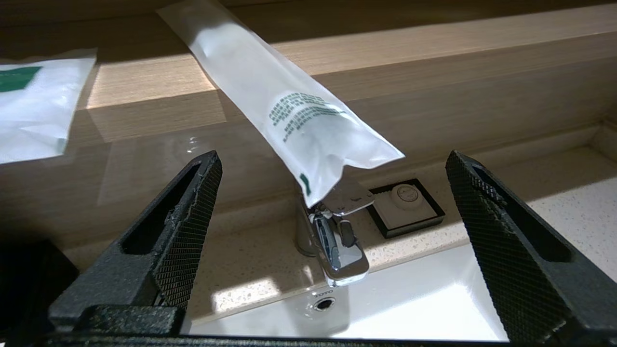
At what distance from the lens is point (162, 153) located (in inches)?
13.89

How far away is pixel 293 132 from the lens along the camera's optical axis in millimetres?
115

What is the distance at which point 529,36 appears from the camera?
24.6 centimetres

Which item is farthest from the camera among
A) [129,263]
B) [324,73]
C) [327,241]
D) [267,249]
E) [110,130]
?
[267,249]

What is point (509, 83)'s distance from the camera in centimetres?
45.5

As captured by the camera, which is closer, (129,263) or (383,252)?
(129,263)

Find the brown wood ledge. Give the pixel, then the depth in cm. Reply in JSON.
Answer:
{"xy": [434, 48], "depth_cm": 23.1}

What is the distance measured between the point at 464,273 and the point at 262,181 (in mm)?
357

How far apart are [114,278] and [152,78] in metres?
0.131

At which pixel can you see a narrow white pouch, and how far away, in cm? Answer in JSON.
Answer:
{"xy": [289, 106], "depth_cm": 12.1}

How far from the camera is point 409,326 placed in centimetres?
49.2

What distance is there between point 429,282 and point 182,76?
0.464 metres

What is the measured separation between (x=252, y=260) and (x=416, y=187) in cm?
27.7

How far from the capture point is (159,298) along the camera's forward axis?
0.260 ft

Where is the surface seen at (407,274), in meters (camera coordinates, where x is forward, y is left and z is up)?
(0.459, -0.142, -0.140)

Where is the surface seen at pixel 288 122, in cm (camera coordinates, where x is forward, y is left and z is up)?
(11.8, 0.8, 2.1)

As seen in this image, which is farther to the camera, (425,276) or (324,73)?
(425,276)

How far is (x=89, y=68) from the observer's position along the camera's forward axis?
0.546 feet

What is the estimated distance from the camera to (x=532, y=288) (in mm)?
81
